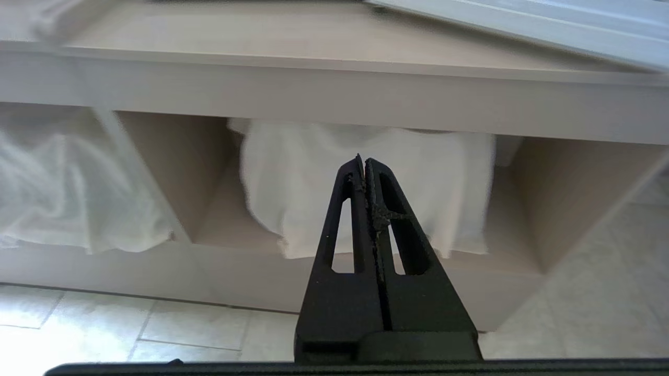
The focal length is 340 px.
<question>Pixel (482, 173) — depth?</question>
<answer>around 68.8 cm</answer>
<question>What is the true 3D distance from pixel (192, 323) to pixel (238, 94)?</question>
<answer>around 88.4 cm</answer>
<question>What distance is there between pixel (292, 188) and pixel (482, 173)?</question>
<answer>around 39.0 cm</answer>
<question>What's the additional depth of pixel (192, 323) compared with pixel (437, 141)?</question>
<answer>around 46.5 cm</answer>
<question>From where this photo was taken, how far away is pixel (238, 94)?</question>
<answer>around 46.2 cm</answer>
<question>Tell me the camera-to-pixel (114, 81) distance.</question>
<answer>around 47.1 cm</answer>
